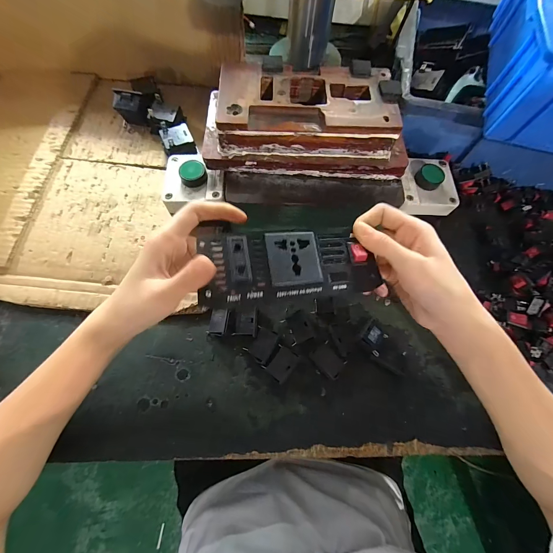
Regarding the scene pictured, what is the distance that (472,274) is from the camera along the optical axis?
0.336 metres

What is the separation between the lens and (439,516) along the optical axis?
83.2 cm

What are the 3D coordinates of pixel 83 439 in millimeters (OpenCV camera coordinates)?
(-179, 151, 253)

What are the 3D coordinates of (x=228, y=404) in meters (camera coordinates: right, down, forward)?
(-0.048, 0.130, 0.276)

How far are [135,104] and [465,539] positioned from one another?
1.335 meters

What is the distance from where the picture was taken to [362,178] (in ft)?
0.986

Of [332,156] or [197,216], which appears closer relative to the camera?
[197,216]

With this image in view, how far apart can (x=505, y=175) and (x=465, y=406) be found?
30.3 cm

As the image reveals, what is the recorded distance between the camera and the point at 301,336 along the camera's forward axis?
30.0 cm

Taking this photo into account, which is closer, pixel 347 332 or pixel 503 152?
pixel 347 332

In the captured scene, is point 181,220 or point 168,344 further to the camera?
point 168,344

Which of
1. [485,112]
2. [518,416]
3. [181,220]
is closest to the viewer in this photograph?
[181,220]

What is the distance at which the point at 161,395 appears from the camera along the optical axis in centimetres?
27.5

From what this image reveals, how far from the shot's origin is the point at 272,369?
28.1cm

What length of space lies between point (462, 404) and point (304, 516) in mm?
227

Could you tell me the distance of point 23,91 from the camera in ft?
1.475

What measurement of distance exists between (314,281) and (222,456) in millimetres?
192

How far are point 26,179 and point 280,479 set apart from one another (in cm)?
51.0

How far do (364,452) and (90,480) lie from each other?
96.2 cm

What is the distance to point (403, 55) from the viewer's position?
33.1cm

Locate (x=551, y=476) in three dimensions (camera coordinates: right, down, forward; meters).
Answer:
(0.222, 0.162, 0.220)

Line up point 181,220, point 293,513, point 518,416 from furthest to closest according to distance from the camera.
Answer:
1. point 293,513
2. point 518,416
3. point 181,220

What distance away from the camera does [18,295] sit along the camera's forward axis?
0.294m
